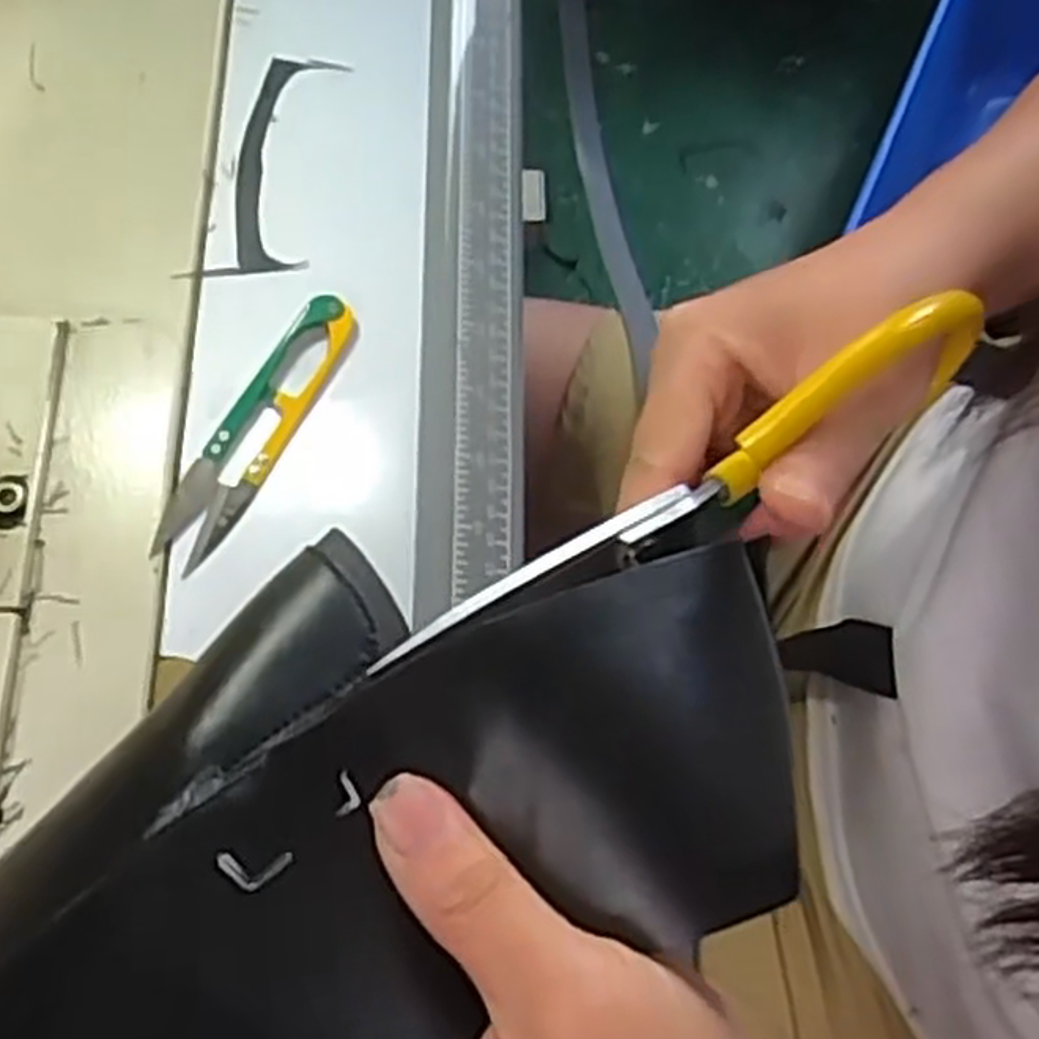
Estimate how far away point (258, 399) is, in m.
0.370
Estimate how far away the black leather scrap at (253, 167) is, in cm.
42.0
